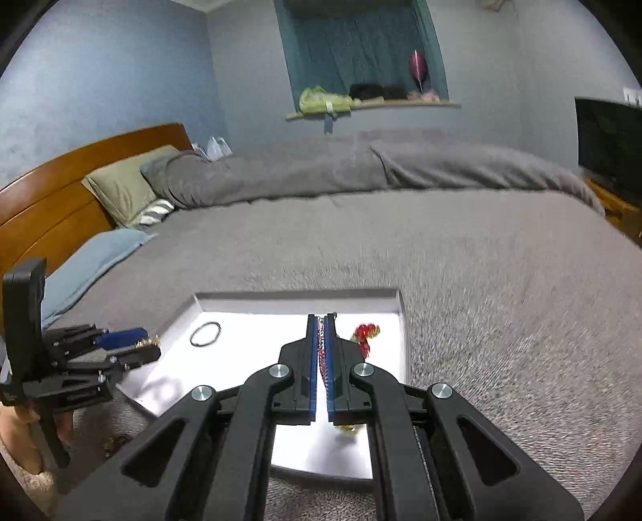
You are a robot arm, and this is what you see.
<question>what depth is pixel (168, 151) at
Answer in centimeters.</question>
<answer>121.5 cm or so.</answer>
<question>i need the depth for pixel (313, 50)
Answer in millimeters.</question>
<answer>1973 mm.</answer>
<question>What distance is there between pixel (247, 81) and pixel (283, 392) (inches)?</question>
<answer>The distance is about 103.0 in.</answer>
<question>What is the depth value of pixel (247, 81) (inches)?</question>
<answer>It's 72.9 in away.</answer>
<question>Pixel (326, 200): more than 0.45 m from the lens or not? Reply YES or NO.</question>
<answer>YES</answer>
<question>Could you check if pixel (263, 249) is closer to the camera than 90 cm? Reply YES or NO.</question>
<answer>YES</answer>
